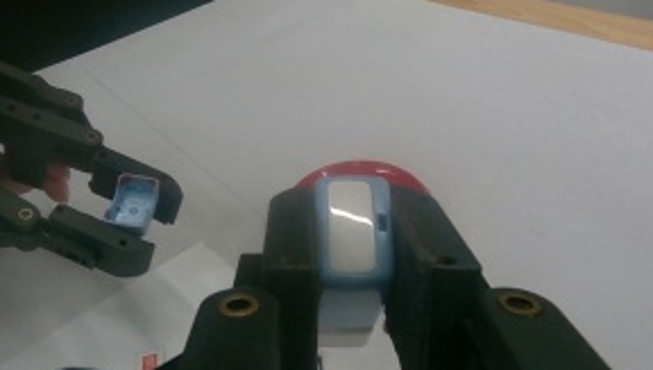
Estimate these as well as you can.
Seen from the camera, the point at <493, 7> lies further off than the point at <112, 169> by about 11.8 in.
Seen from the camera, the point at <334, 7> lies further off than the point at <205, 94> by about 4.1 in.
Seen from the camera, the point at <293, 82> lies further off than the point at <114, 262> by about 8.5 in.
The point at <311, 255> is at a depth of 3.1 in.
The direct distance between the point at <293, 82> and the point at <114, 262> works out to 9.8 in.
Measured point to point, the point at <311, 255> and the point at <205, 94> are 13.8 in apart.
